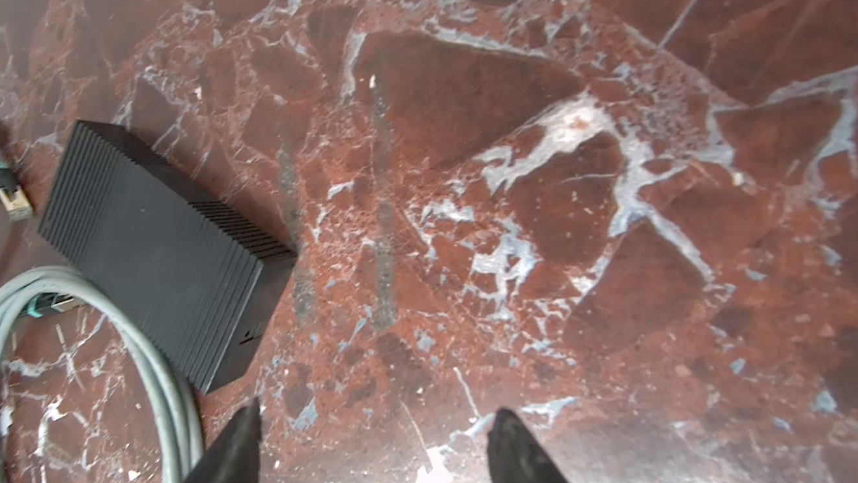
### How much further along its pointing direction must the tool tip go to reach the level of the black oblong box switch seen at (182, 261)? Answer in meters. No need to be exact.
~0.11 m.

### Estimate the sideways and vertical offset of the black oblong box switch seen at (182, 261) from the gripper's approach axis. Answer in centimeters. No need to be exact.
9 cm left and 4 cm down.

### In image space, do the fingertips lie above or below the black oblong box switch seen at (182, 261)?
Below.

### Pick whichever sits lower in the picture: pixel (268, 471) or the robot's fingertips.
Pixel (268, 471).

